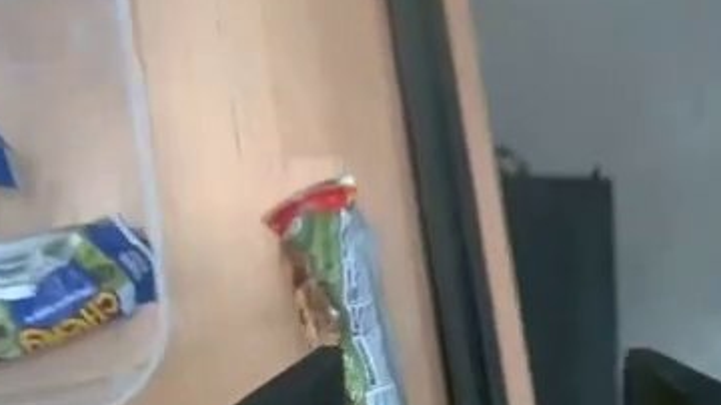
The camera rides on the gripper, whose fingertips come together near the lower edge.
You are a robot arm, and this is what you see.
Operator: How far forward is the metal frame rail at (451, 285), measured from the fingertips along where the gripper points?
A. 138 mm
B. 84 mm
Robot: A.
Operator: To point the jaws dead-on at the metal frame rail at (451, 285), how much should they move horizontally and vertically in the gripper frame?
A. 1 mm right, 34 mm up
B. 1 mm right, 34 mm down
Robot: B.
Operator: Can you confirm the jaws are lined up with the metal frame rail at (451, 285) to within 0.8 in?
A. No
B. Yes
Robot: A.
